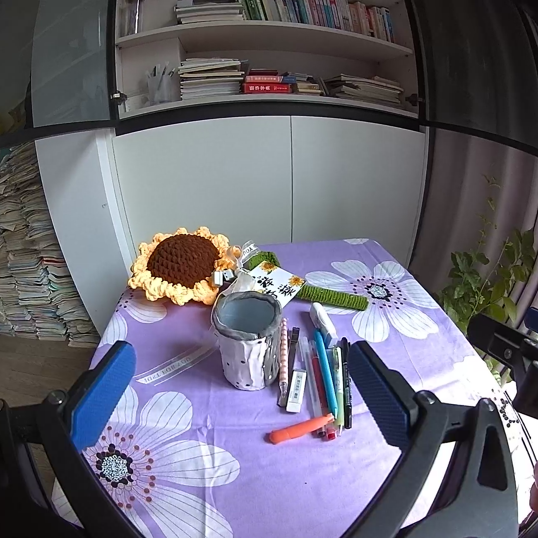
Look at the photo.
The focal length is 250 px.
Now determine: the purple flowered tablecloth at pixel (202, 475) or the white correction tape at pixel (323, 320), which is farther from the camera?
the white correction tape

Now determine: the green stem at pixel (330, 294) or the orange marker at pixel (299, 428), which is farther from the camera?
the green stem

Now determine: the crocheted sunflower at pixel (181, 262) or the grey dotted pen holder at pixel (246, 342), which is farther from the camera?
the crocheted sunflower

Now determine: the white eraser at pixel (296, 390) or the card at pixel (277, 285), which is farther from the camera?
the card

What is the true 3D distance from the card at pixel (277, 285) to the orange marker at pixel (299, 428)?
23.3 centimetres

